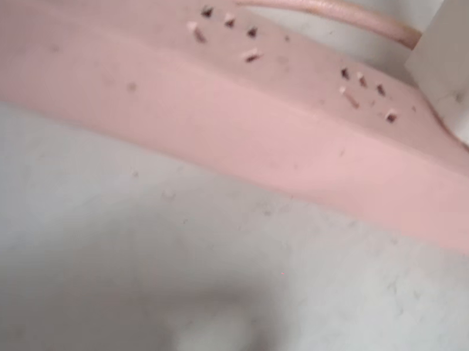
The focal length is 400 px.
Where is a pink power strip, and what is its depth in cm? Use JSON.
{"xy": [4, 6], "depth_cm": 7.7}
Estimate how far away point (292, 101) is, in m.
0.095
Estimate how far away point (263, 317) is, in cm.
12.2
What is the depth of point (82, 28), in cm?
8.1
